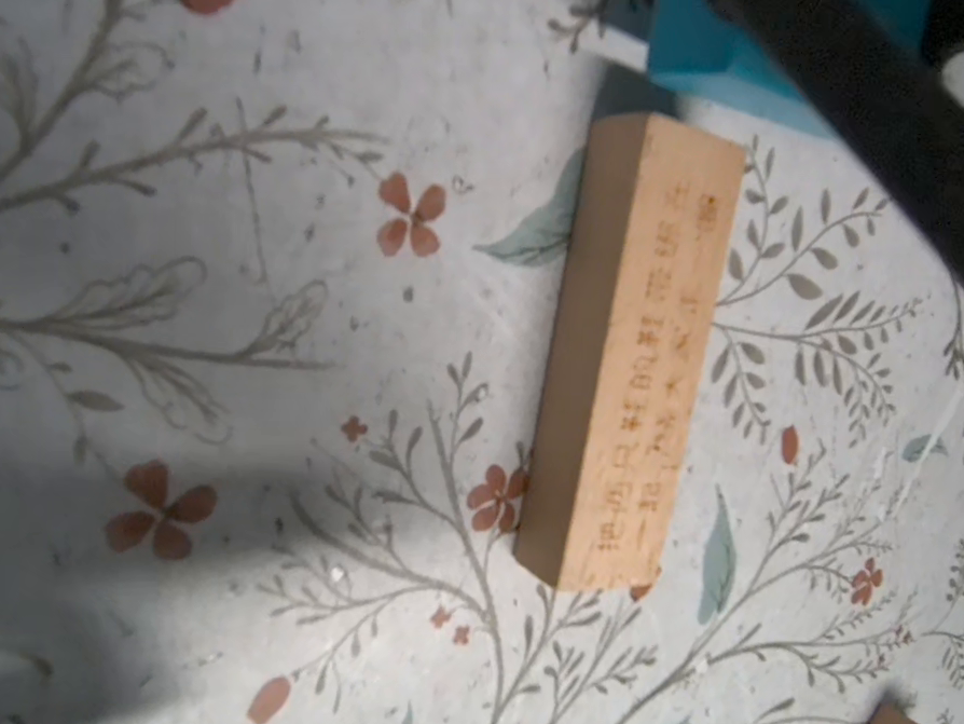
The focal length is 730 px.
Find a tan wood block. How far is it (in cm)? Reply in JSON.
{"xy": [660, 187], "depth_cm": 11.4}
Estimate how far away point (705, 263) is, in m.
0.123
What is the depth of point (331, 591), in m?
0.117
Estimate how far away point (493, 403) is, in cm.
12.5
